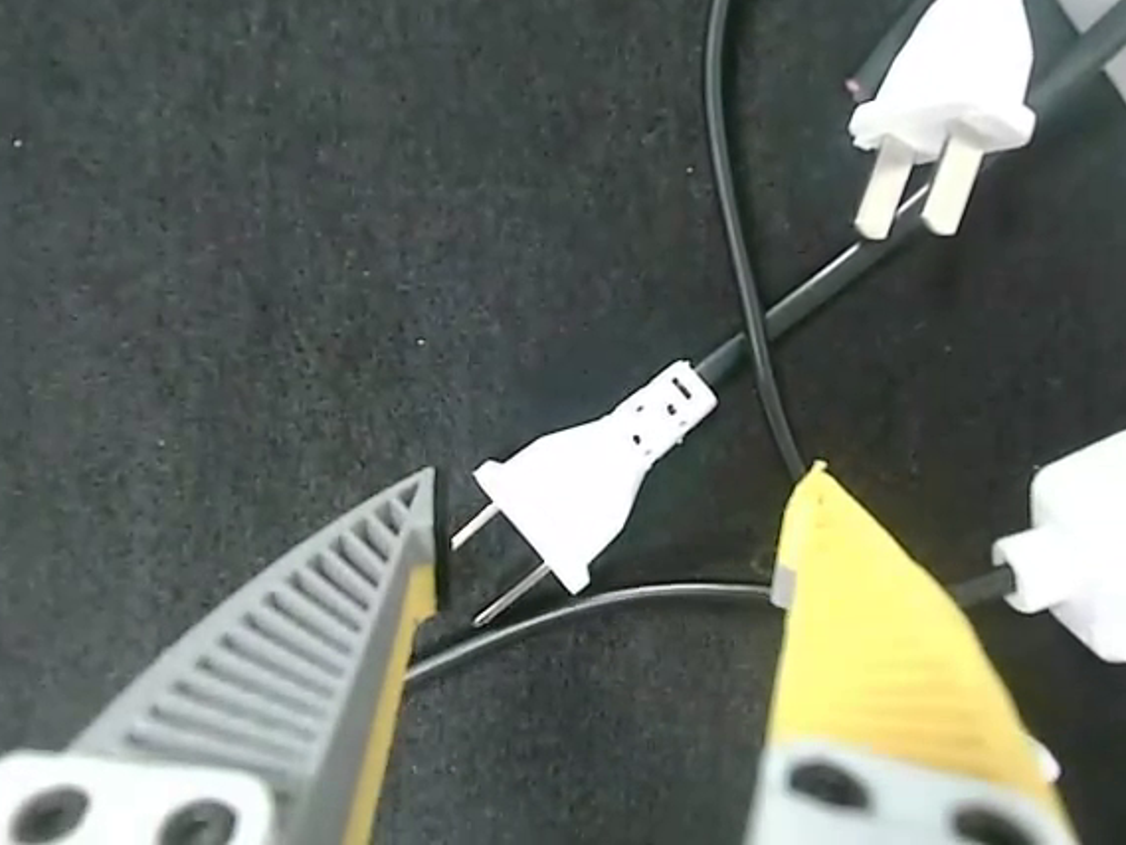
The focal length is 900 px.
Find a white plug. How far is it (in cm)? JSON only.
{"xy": [950, 103], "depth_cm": 12.6}
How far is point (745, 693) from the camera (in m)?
0.15
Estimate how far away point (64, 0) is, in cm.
14.8
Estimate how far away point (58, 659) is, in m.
0.16
